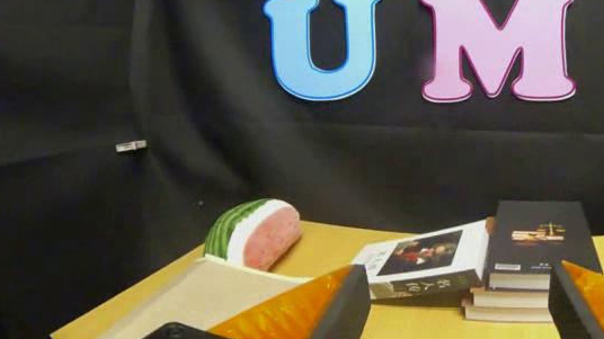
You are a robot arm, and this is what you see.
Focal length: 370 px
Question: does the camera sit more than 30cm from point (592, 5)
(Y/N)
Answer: Y

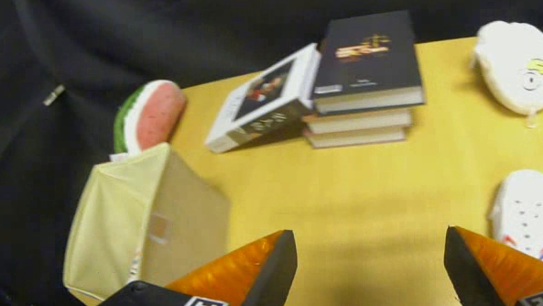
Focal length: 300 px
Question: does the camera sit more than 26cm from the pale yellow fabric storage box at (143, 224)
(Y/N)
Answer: Y

